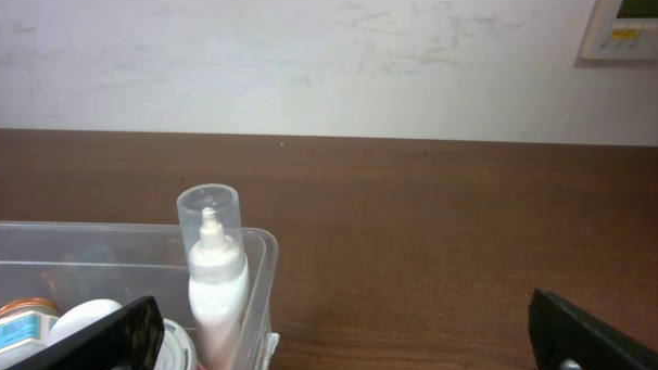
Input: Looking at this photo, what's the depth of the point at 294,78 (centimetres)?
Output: 58.5
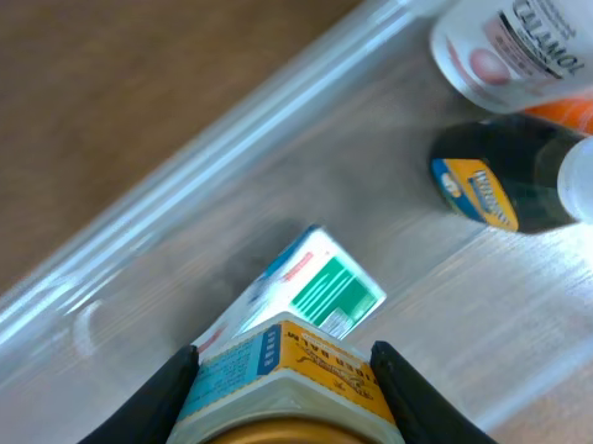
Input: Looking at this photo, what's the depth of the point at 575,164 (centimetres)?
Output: 12.1
